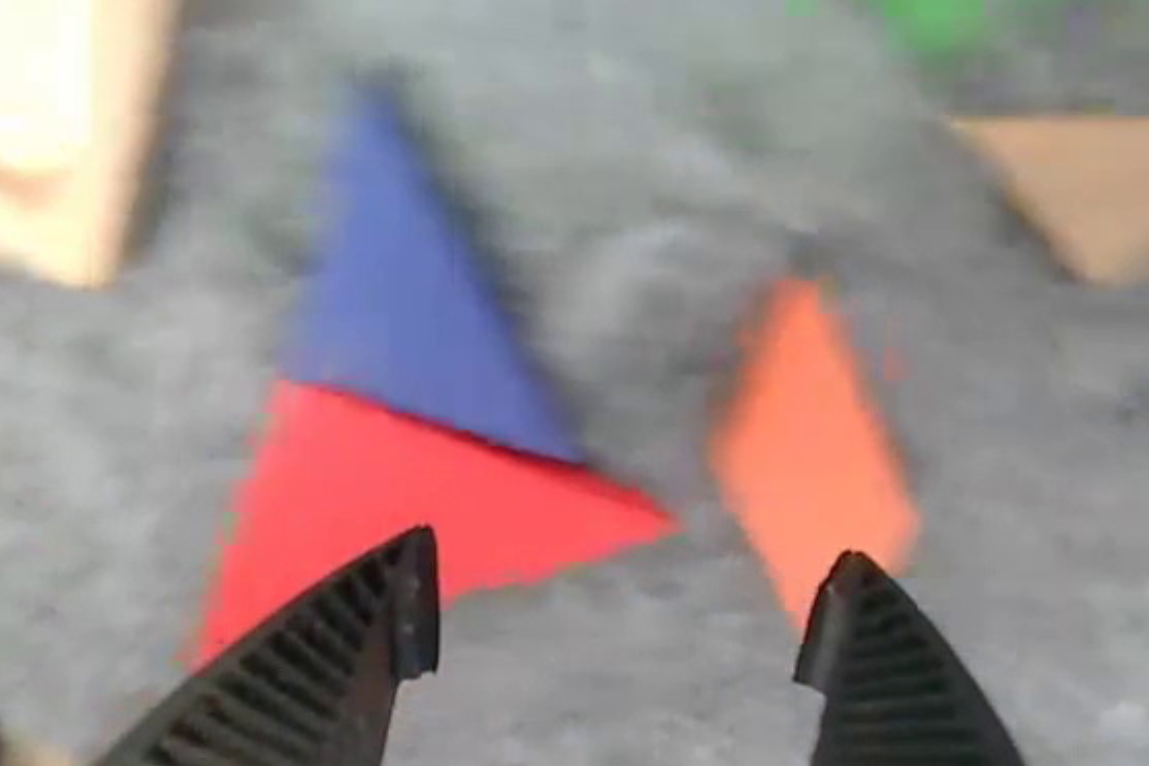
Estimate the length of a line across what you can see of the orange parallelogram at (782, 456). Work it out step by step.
Real size ~ 3.0 cm
Edges: (719, 484), (876, 415)
Size in the image = sqrt((876 - 719)**2 + (484 - 415)**2) = 171 px
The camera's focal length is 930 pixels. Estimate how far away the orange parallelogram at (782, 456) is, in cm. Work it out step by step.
Depth = focal length * real size / size in the image = 930 * 3.0 / 171 = 16.3 cm
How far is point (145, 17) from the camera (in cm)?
13.6
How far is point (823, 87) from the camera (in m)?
0.143
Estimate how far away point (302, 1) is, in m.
0.141
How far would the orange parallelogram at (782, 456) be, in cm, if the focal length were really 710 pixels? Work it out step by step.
Depth = focal length * real size / size in the image = 710 * 3.0 / 171 = 12.5 cm
